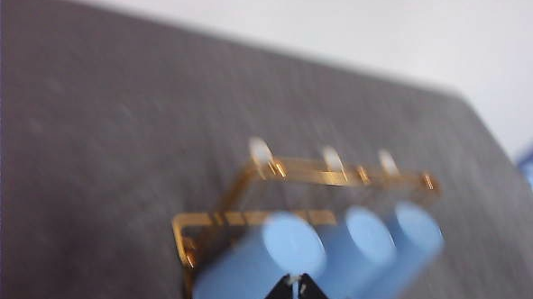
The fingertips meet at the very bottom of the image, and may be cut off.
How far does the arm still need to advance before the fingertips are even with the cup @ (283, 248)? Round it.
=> approx. 0.17 m
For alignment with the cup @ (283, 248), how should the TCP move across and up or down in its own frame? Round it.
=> 0.01 m to the left, 0.08 m down
